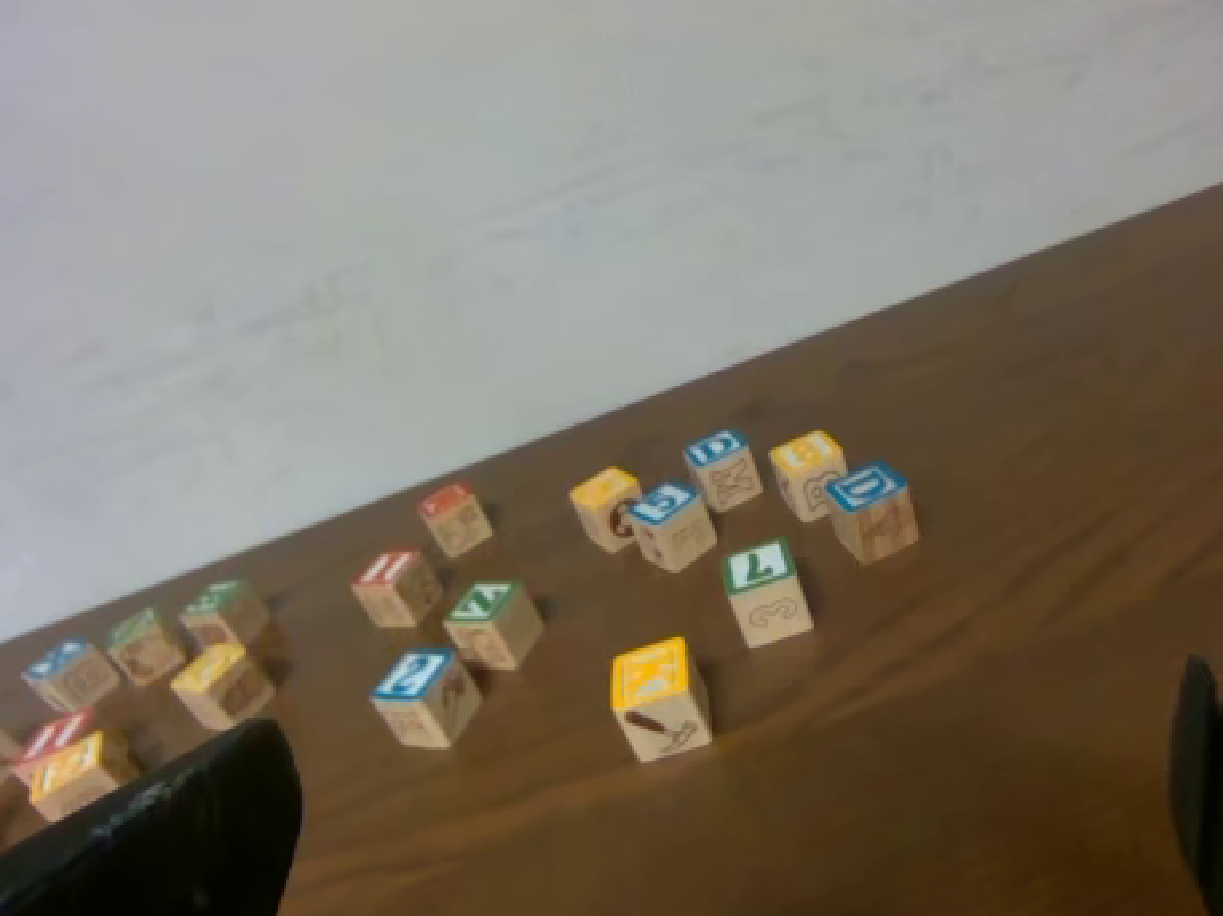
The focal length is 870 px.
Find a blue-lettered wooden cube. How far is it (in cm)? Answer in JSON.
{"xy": [873, 518], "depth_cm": 38.7}
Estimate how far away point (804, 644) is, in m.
0.36
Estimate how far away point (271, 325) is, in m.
0.56
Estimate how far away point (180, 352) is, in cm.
55.5
